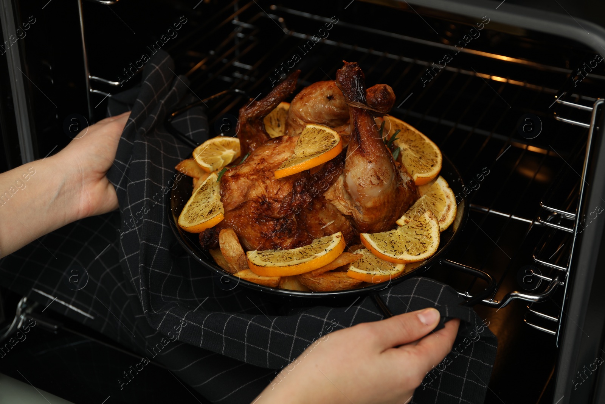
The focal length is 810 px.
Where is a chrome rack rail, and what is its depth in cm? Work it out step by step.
Location: (558, 225)
Opposite edges: (541, 331), (576, 103)
Size in the image = √((576 - 541)² + (331 - 103)²) = 231 px
Physical size ≈ 19.6 cm
Depth = focal length · physical size / size in the image = 810 · 19.6 / 231 = 68.7 cm
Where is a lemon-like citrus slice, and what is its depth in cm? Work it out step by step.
Location: (297, 257)
Opposite edges: (250, 267), (344, 246)
Size in the image = √((344 - 250)² + (267 - 246)²) = 96 px
Physical size ≈ 7.6 cm
Depth = focal length · physical size / size in the image = 810 · 7.6 / 96 = 64.1 cm
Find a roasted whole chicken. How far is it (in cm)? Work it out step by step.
Location: (321, 187)
Opposite edges: (203, 245), (394, 102)
Size in the image = √((394 - 203)² + (245 - 102)²) = 239 px
Physical size ≈ 20.1 cm
Depth = focal length · physical size / size in the image = 810 · 20.1 / 239 = 68.1 cm
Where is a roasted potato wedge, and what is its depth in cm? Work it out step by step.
Location: (328, 281)
Opposite edges: (298, 279), (361, 282)
Size in the image = √((361 - 298)² + (282 - 279)²) = 63 px
Physical size ≈ 5.0 cm
Depth = focal length · physical size / size in the image = 810 · 5.0 / 63 = 64.3 cm
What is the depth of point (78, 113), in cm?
80.2
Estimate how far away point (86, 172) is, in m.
0.770
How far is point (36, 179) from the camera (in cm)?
74.5
